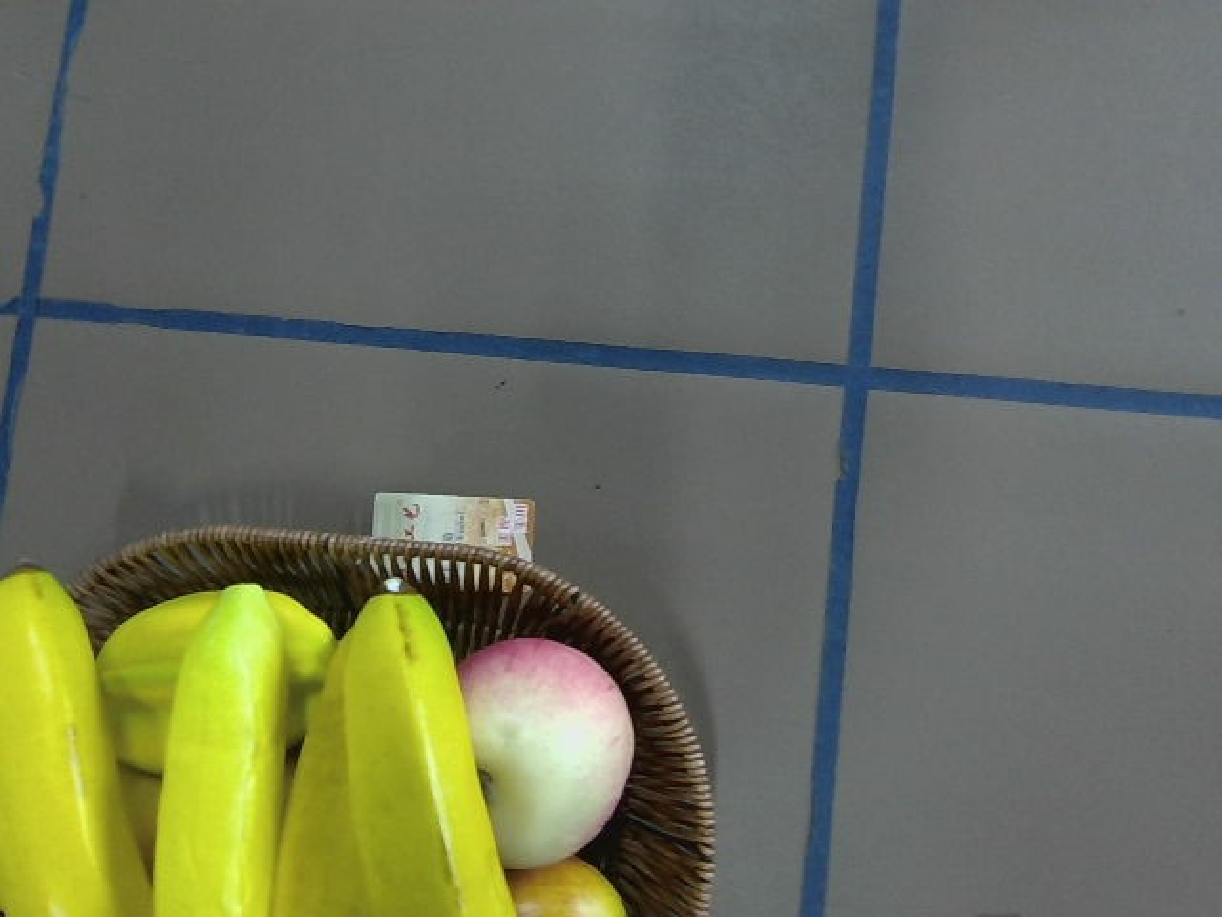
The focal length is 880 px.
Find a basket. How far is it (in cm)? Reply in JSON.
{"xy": [489, 597], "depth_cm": 37.7}
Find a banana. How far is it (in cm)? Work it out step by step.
Position in the image: (222, 782)
Edge pixels: (166, 745), (283, 759)
Span in the image = sqrt((283 - 166)^2 + (759 - 745)^2) = 118 px
Real span: about 3.8 cm
Distance from the camera = focal length * real span / span in the image = 880 * 3.8 / 118 = 28.3 cm
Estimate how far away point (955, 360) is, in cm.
38.9
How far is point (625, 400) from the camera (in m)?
0.40
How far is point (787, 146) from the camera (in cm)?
40.4
